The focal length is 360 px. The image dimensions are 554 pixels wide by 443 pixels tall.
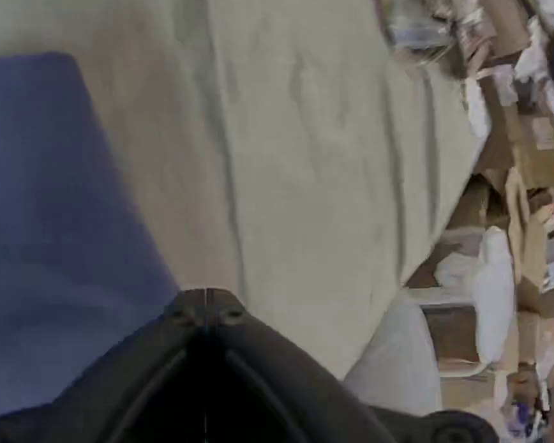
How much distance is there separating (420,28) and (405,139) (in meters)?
0.195

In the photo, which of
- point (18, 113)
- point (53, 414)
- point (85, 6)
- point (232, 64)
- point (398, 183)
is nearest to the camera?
point (53, 414)

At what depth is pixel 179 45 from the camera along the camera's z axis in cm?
18.3

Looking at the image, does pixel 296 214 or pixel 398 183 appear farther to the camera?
pixel 398 183

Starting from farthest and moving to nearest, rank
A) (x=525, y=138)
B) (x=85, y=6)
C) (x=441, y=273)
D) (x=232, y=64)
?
(x=525, y=138) → (x=441, y=273) → (x=232, y=64) → (x=85, y=6)

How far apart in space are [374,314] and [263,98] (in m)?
0.206

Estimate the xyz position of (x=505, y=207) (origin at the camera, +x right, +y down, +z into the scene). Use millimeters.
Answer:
(692, -7, 982)

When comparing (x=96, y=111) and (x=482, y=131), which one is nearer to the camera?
(x=96, y=111)

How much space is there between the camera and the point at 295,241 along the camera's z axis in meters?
0.241

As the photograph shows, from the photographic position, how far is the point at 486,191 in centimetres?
103.5

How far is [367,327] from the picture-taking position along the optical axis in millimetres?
304

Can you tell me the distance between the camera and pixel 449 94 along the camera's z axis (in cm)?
58.9

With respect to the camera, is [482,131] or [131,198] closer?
[131,198]

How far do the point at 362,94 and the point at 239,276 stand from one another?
0.230 meters

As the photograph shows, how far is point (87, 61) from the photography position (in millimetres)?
142

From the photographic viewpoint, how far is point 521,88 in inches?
49.69

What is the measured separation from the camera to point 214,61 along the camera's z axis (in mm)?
202

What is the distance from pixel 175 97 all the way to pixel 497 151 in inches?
42.65

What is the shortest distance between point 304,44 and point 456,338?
67.8 centimetres

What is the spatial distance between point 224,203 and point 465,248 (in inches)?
29.27

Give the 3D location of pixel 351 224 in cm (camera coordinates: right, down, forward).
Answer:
(6.1, 0.4, 29.3)

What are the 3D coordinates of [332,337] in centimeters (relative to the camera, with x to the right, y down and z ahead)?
(4.3, 8.8, 26.7)

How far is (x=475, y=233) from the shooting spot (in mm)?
834
